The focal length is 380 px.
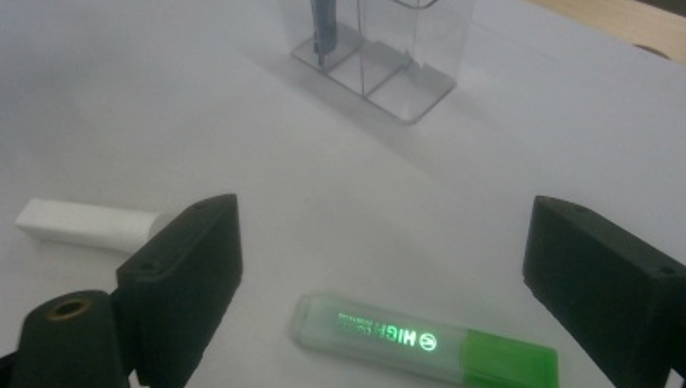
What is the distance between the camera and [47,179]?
257 millimetres

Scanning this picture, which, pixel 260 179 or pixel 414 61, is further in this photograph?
pixel 260 179

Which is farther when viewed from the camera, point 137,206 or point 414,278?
point 137,206

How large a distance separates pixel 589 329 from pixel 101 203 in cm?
26.6

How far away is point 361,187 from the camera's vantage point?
0.234 meters

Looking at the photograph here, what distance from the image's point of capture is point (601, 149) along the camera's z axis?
0.773 ft

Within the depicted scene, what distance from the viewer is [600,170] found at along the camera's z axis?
0.746ft

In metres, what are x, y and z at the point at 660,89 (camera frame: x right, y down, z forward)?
(0.225, -0.074, 0.260)

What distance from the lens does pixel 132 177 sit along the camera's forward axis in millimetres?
253

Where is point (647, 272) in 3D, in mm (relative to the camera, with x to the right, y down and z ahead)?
(49, 13, 60)

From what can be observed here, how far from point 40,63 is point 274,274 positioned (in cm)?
30.2

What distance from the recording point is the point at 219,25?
33.9 centimetres

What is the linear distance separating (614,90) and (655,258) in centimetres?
25.7

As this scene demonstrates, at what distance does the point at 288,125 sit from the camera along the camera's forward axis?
267 millimetres

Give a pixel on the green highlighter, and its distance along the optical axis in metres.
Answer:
[423,340], 0.171 metres

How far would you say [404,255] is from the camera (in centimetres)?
20.8

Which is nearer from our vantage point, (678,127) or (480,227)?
(480,227)

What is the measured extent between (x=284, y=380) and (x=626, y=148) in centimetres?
24.5
